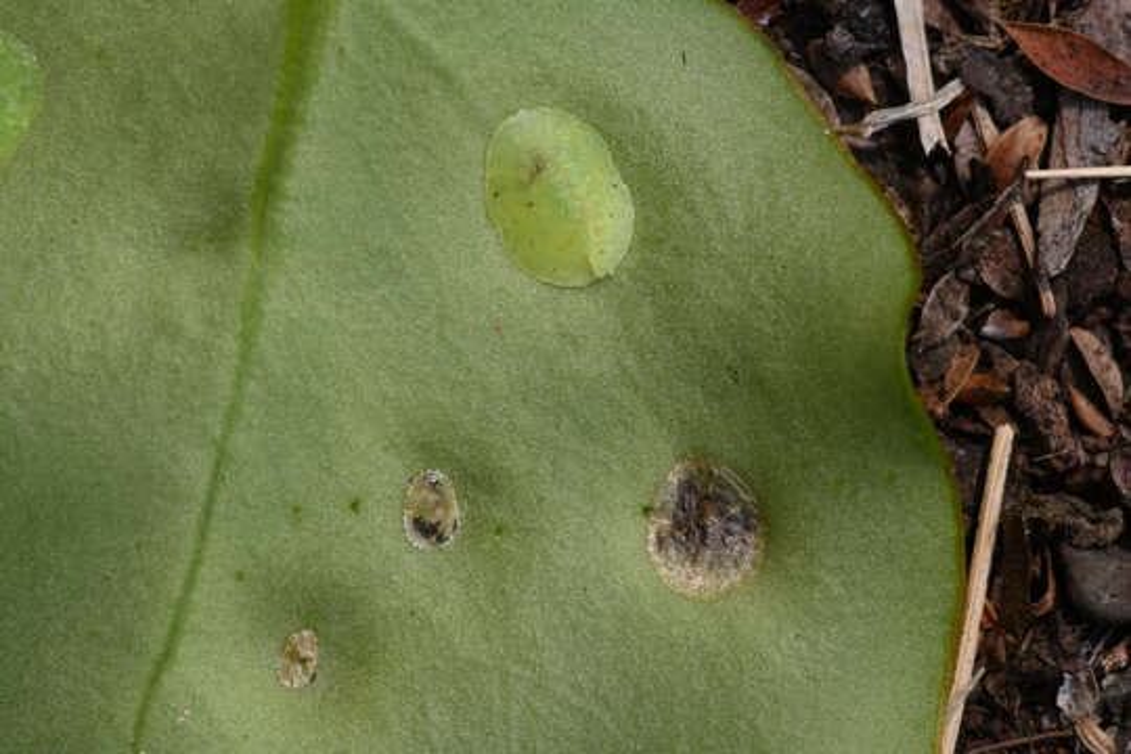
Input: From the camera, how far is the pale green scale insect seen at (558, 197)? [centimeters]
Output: From where the picture was taken, the pale green scale insect seen at (558, 197) is about 7.2 cm away.
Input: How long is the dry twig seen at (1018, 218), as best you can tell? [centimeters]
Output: End to end, the dry twig seen at (1018, 218) spans about 1.1 cm.
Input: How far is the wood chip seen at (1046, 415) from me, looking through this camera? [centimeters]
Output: The estimated depth of the wood chip seen at (1046, 415) from the camera is 8.1 cm.
